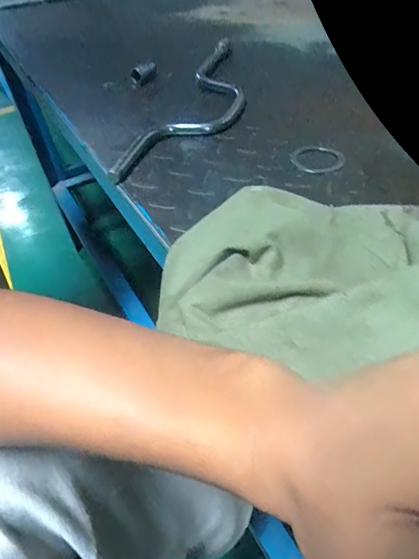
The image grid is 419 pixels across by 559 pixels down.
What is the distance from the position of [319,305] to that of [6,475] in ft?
0.578

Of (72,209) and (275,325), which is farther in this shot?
(72,209)

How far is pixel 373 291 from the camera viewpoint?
0.196m

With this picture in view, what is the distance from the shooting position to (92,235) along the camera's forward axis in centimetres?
150.2

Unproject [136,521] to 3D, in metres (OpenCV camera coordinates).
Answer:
(-0.054, 0.177, 0.288)

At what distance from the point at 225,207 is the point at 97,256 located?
139.0cm

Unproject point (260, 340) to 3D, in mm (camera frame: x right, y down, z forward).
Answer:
(27, 32, 207)

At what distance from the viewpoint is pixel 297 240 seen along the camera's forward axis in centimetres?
24.6

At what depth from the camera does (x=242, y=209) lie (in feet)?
0.884

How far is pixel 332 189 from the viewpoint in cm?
34.7

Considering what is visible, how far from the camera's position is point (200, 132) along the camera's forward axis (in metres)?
0.428

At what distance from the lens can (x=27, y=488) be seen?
0.649ft

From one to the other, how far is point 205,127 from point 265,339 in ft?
0.996

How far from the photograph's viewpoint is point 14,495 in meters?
0.191

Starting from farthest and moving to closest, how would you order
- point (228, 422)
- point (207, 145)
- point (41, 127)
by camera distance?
point (41, 127)
point (207, 145)
point (228, 422)

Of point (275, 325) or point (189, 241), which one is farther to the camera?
point (189, 241)

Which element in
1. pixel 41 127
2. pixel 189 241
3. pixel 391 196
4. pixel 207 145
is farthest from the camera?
pixel 41 127

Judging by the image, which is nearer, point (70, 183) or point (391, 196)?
point (391, 196)

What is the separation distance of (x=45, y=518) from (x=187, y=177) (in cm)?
28.3

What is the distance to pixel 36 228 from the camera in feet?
4.741

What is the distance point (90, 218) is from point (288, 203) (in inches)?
50.32

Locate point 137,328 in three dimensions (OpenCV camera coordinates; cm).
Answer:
(-3.3, 2.2, 18.1)
